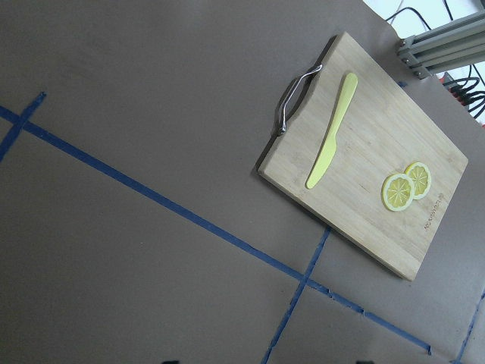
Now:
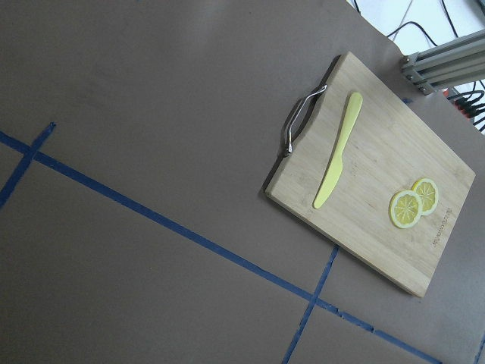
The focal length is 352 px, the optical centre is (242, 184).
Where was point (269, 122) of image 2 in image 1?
[263, 100]
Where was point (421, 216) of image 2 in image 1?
[413, 200]
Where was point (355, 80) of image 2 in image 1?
[351, 60]
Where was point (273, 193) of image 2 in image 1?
[266, 172]
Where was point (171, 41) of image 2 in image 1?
[165, 14]
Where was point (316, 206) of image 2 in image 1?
[309, 186]
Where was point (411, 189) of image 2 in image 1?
[404, 172]
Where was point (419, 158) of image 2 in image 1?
[413, 142]
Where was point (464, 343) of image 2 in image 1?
[453, 327]
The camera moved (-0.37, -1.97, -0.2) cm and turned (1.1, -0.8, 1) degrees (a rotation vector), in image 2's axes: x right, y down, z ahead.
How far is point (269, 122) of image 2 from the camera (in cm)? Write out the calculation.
Match in image 1: (263, 100)
Lens distortion: small
Without the rotation = (263, 100) rotated by (-1.1, 0.8, -1) degrees = (266, 107)
Disparity in y = 107 - 122 = -15 px
Pixels from centre = 107 - 184 = -77 px
Depth = (focal length * move down - pixels from centre * move ahead) / disparity = (352 * (-1.97) - (-77) * (-0.2)) / (-15) = (-693.44 - 15.4) / (-15) = -708.84 / (-15) = 47.3 cm
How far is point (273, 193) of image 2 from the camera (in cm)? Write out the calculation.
Match in image 1: (266, 172)
Lens distortion: small
Without the rotation = (266, 172) rotated by (-1.1, 0.8, -1) degrees = (271, 178)
Disparity in y = 178 - 193 = -15 px
Pixels from centre = 178 - 184 = -6 px
Depth = (focal length * move down - pixels from centre * move ahead) / disparity = (352 * (-1.97) - (-6) * (-0.2)) / (-15) = (-693.44 - 1.2) / (-15) = -694.64 / (-15) = 46.3 cm
